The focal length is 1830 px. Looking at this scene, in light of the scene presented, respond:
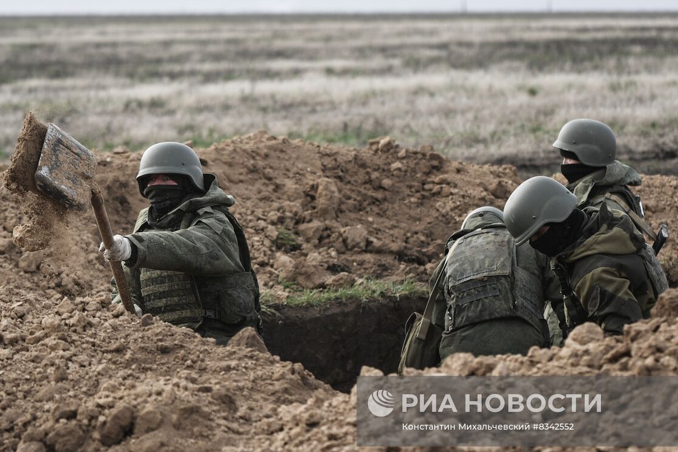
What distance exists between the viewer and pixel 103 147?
1254 inches

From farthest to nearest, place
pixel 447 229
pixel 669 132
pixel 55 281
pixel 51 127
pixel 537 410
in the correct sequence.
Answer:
pixel 669 132, pixel 447 229, pixel 55 281, pixel 51 127, pixel 537 410

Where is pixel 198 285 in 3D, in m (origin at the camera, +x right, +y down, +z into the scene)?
(-0.94, 0.40, 12.25)

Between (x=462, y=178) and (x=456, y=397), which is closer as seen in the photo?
(x=456, y=397)

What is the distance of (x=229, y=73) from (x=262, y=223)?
1873 inches

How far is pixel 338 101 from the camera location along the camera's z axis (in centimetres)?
4501

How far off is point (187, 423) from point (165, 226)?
3.82 metres

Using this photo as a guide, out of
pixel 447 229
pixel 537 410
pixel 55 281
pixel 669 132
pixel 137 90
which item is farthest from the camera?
pixel 137 90

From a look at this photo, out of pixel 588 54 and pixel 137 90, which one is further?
pixel 588 54

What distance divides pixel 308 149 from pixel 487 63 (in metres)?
47.7

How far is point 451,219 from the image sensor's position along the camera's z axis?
18959 mm

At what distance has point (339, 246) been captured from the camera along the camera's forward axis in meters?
17.9

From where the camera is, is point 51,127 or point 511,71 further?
point 511,71

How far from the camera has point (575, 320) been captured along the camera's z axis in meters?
11.1

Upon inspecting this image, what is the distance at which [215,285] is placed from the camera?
12235 millimetres

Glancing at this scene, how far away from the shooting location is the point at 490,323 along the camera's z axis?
1086cm

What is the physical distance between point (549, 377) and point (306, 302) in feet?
26.9

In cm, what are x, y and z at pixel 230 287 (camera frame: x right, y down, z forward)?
(-72, 41, 1227)

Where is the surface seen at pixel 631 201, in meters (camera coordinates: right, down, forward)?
(2.16, -0.18, 13.51)

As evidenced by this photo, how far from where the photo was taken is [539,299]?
11.3 meters

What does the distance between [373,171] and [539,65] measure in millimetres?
44281

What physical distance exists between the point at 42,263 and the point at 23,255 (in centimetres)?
20

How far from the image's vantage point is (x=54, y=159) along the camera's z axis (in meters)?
9.97
